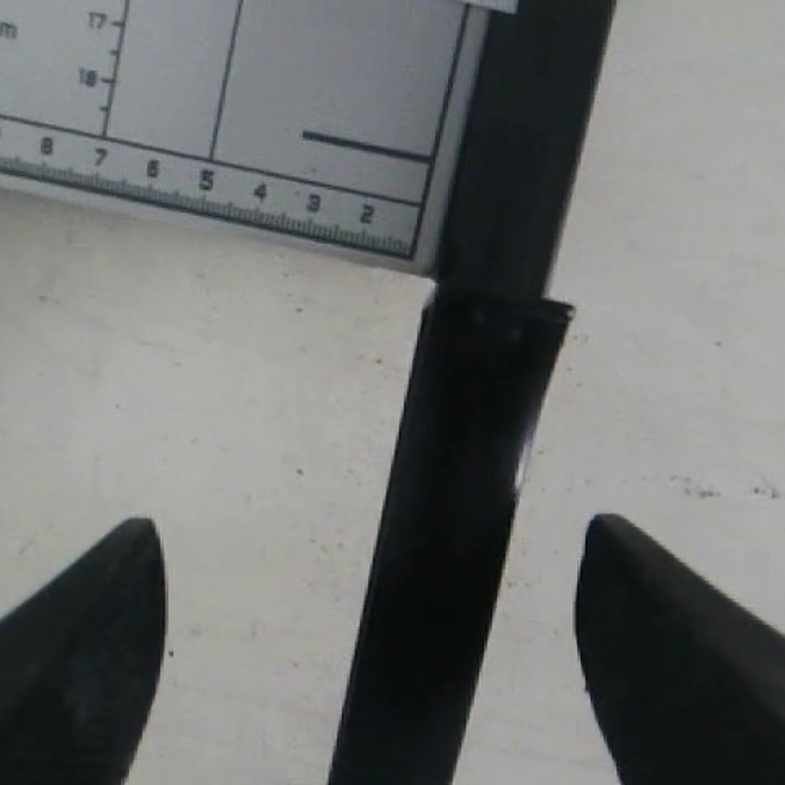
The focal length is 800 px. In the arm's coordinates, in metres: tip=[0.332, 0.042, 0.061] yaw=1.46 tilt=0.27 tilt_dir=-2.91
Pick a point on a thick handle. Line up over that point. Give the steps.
Thick handle: at (452, 558)
Where the gripper would land: (371, 570)
Offset right in the image ~ 0.011 m
Offset up in the image ~ 0.005 m
Image right, in the arm's axes = (cos(yaw), sin(yaw)) = (cos(1.46), sin(1.46)) = (0.111, 0.994)
Image up, in the arm's axes = (-sin(yaw), cos(yaw)) = (-0.994, 0.111)
Move = offset right * image right + offset up * image up = 0.011 * (0.111, 0.994) + 0.005 * (-0.994, 0.111) = (-0.004, 0.011) m
Goal = tip + move = (0.332, 0.042) + (-0.004, 0.011) = (0.328, 0.053) m
Distance to move = sqrt((-0.004)**2 + 0.011**2) = 0.012 m
Already lined up (within 0.02 m)? 0.012 < 0.02, so yes
